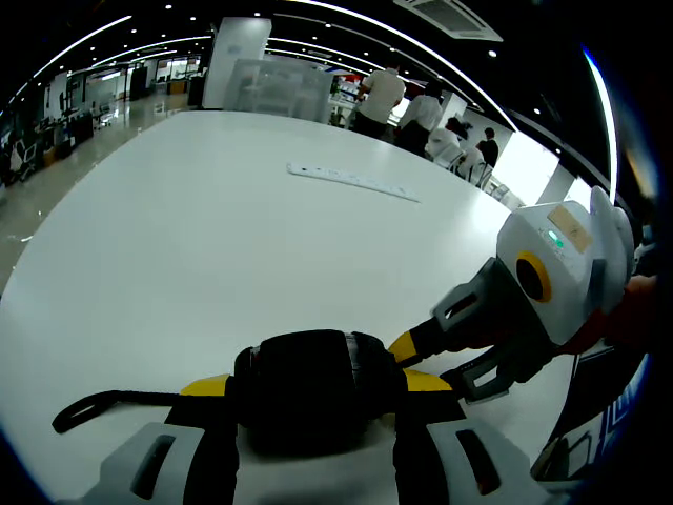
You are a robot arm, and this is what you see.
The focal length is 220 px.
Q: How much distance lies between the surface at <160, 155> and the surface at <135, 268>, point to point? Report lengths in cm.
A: 30.2 cm
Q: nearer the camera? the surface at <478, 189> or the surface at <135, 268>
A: the surface at <135, 268>
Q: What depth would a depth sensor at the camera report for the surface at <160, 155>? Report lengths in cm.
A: 31.1 cm
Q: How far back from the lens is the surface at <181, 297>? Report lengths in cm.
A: 16.1 cm
